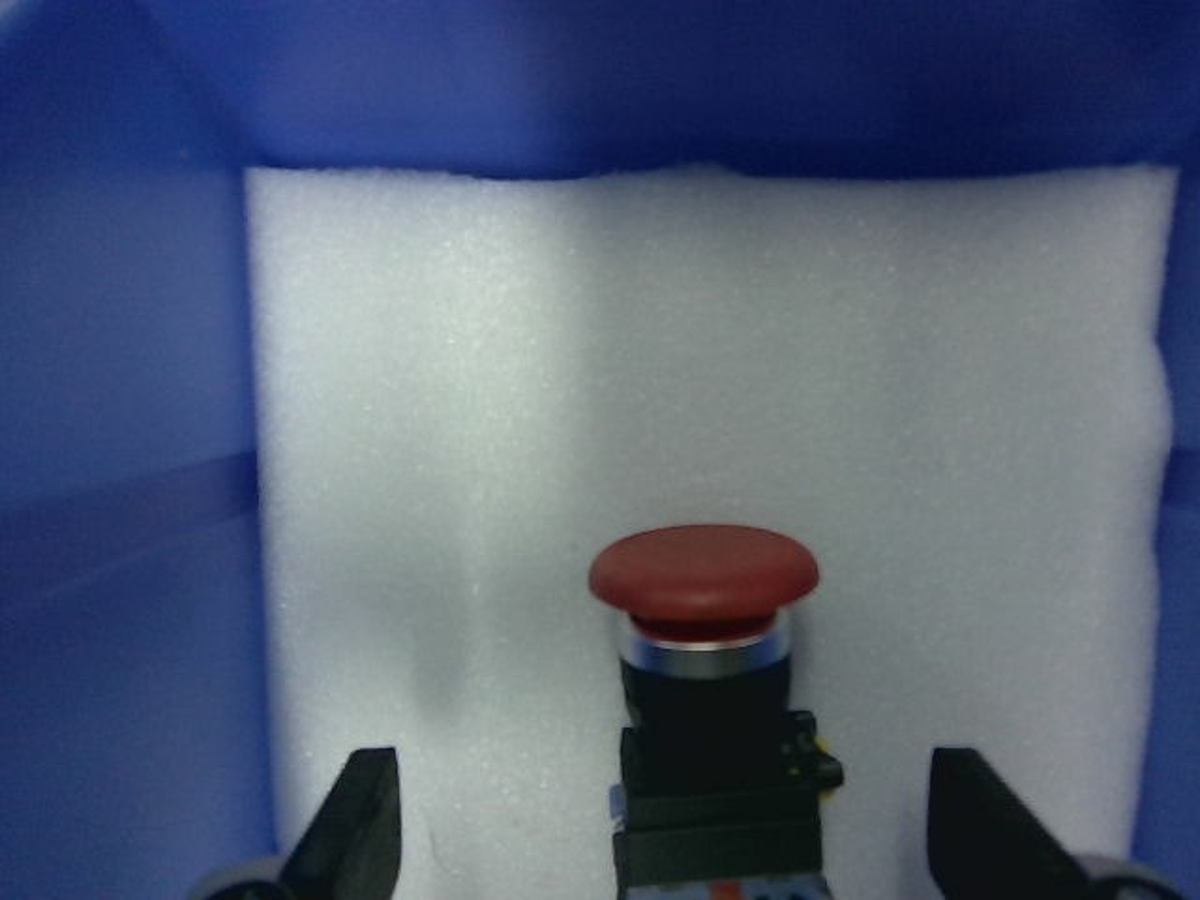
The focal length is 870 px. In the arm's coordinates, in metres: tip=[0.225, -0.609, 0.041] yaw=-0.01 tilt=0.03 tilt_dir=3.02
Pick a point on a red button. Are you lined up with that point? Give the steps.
Red button: at (685, 580)
Spot straight below the gripper: (672, 764)
Error right in the picture ≈ 0.002 m
Error up in the picture ≈ 0.037 m
Picture right, in the arm's axes = (cos(yaw), sin(yaw)) = (cos(-0.01), sin(-0.01)) = (1.000, -0.010)
Picture up, in the arm's axes = (-sin(yaw), cos(yaw)) = (0.010, 1.000)
Move = error right × picture right + error up × picture up = 0.002 × (1.000, -0.010) + 0.037 × (0.010, 1.000) = (0.002, 0.037) m
Target = tip + move = (0.225, -0.609) + (0.002, 0.037) = (0.227, -0.572) m
Length of the move = √(0.002² + 0.037²) = 0.037 m
Lined up (within 0.02 m)? 0.037 ≥ 0.02, so no
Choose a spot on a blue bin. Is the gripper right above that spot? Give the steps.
Blue bin: at (139, 104)
Spot straight below the gripper: (672, 764)
Error right in the picture ≈ -0.084 m
Error up in the picture ≈ 0.115 m
Picture right, in the arm's axes = (cos(yaw), sin(yaw)) = (cos(-0.01), sin(-0.01)) = (1.000, -0.010)
Picture up, in the arm's axes = (-sin(yaw), cos(yaw)) = (0.010, 1.000)
Move = error right × picture right + error up × picture up = -0.084 × (1.000, -0.010) + 0.115 × (0.010, 1.000) = (-0.083, 0.116) m
Target = tip + move = (0.225, -0.609) + (-0.083, 0.116) = (0.142, -0.493) m
Length of the move = √((-0.083)² + 0.116²) = 0.143 m
Lined up (within 0.02 m)? 0.143 ≥ 0.02, so no
